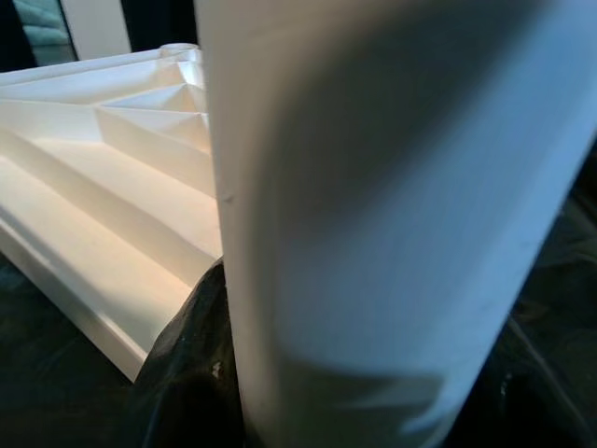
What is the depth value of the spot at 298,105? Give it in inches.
1.7 inches
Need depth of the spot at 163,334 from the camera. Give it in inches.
2.5 inches
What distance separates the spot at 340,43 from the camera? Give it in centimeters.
4.1 centimeters
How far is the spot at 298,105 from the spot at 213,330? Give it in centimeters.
3.9 centimeters
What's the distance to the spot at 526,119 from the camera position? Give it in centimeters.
4.6 centimeters
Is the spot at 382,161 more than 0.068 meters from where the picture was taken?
No
